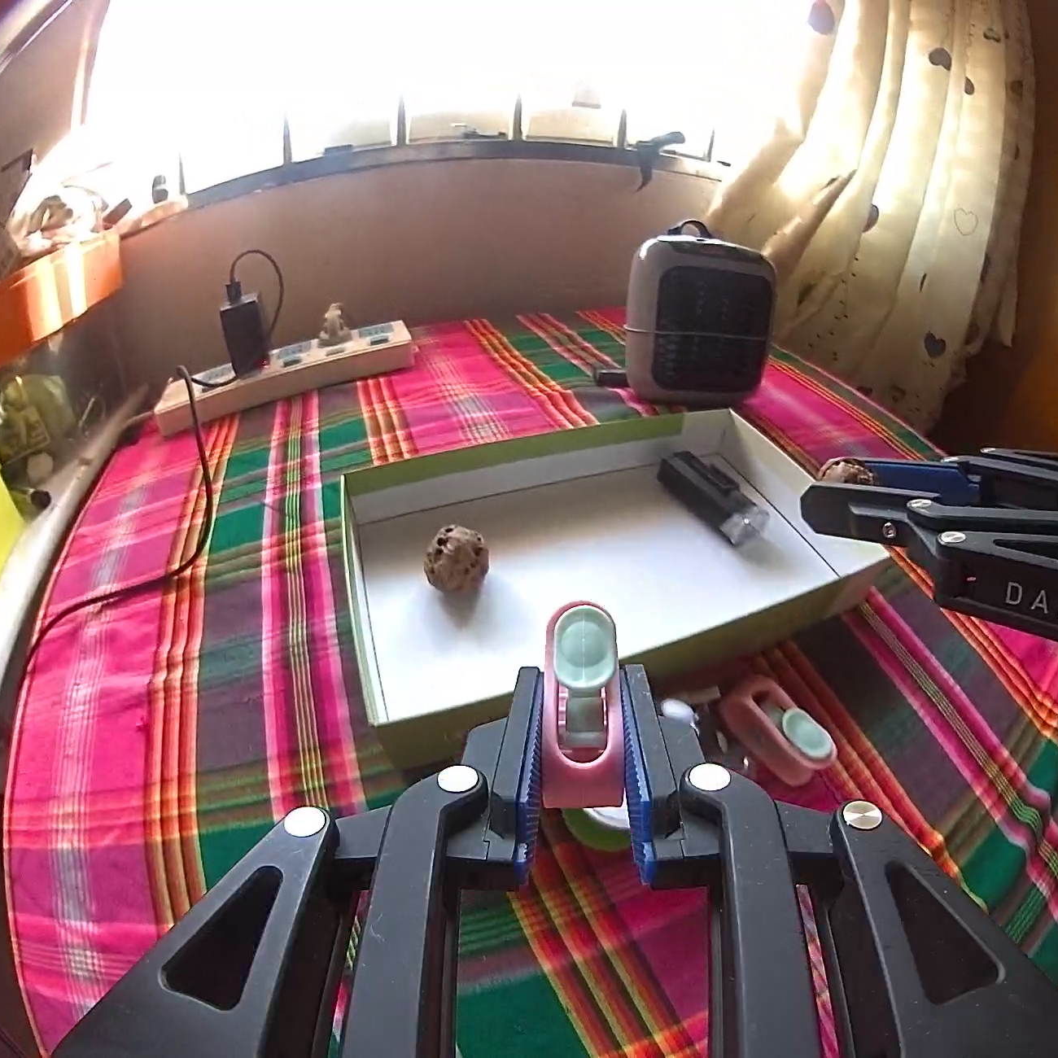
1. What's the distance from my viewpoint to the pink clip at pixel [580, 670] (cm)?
10.9 cm
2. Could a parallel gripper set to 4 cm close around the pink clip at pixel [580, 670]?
Yes
